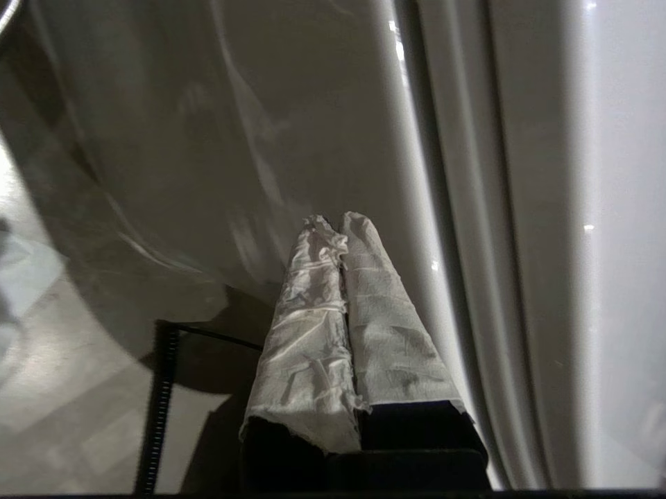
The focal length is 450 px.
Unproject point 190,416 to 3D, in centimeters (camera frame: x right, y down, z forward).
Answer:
(-17.6, 20.5, 54.1)

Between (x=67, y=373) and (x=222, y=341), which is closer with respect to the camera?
(x=67, y=373)

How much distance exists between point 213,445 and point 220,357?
111mm

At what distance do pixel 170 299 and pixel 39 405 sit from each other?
0.574ft

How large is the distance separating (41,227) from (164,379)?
0.217 metres

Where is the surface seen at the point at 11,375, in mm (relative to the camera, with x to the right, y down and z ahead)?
(-322, 126, 424)

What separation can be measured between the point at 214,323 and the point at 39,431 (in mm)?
223

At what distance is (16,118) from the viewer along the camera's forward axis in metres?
0.415

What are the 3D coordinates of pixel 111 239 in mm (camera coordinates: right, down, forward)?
(-248, -12, 485)

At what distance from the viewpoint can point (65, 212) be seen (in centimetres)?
45.1

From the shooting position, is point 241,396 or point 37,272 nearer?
point 37,272

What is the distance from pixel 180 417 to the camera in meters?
0.530

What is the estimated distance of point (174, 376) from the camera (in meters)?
0.527

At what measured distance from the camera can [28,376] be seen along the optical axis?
0.433 meters

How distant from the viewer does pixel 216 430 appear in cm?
56.6

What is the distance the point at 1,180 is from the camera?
1.343 feet

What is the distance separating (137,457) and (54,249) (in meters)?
0.252

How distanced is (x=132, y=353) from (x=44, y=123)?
10.34 inches

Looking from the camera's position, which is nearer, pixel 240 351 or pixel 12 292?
pixel 12 292

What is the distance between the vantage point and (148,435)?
0.504 metres

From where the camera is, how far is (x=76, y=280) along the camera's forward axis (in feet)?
1.511
